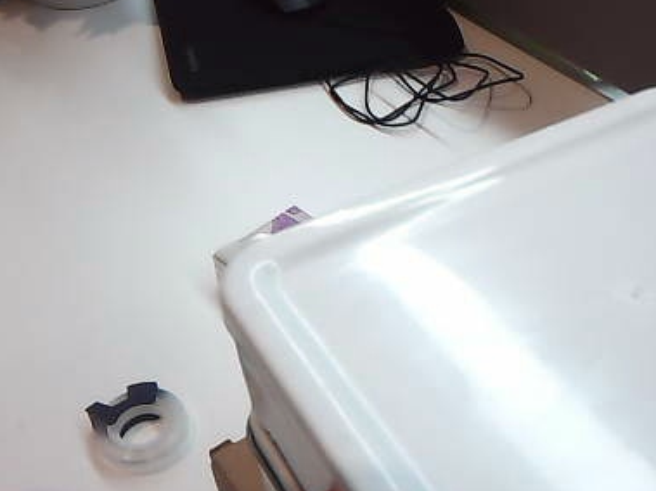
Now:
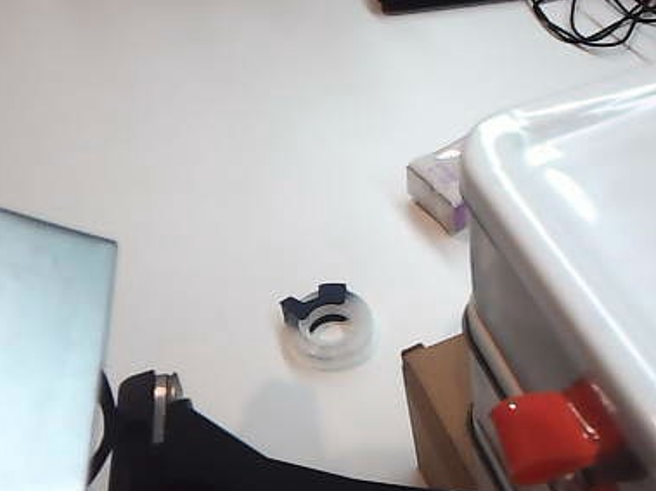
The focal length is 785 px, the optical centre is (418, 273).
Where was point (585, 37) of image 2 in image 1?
[380, 117]
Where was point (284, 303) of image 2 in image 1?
[90, 410]
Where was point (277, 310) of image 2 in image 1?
[84, 418]
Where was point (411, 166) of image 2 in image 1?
[217, 255]
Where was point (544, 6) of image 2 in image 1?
[339, 89]
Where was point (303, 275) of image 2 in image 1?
[112, 376]
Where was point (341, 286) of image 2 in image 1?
[151, 384]
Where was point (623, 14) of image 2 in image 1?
[413, 95]
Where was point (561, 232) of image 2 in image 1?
[310, 355]
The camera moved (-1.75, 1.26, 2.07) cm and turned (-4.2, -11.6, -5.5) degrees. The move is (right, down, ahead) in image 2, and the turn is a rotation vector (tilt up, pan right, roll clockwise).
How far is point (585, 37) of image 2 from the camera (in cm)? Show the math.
Match in image 1: (380, 117)
Lens distortion: small
With the camera's turn undone = (380, 117) rotated by (4.2, 11.6, 5.5) degrees = (559, 58)
Parallax in x = 559 - 585 = -26 px
Pixels from centre = 559 - 418 = 141 px
Depth = (focal length * move right - pixels from centre * move ahead) / parallax = (785 * (-1.75) - 141 * 2.07) / (-26) = (-1373.75 - 291.87) / (-26) = -1665.62 / (-26) = 64.1 cm
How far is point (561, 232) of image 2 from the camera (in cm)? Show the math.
Match in image 1: (310, 355)
Lens distortion: small
With the camera's turn undone = (310, 355) rotated by (4.2, 11.6, 5.5) degrees = (465, 294)
Parallax in x = 465 - 561 = -96 px
Pixels from centre = 465 - 418 = 47 px
Depth = (focal length * move right - pixels from centre * move ahead) / parallax = (785 * (-1.75) - 47 * 2.07) / (-96) = (-1373.75 - 97.29) / (-96) = -1471.04 / (-96) = 15.3 cm
